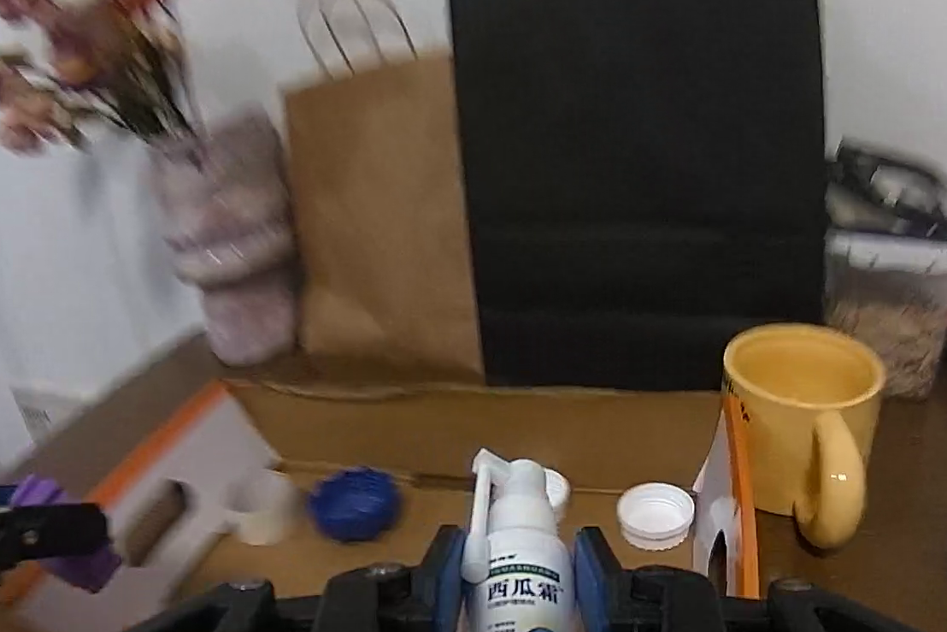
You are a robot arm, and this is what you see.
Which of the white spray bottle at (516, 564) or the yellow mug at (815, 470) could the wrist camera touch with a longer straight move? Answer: the yellow mug
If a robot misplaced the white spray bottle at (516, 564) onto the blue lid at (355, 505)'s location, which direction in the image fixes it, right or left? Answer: right
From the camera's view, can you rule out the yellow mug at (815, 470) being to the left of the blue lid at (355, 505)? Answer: yes
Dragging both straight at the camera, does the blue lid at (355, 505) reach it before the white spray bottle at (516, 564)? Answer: no
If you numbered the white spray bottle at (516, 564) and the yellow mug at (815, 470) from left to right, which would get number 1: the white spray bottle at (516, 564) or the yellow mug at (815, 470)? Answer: the white spray bottle
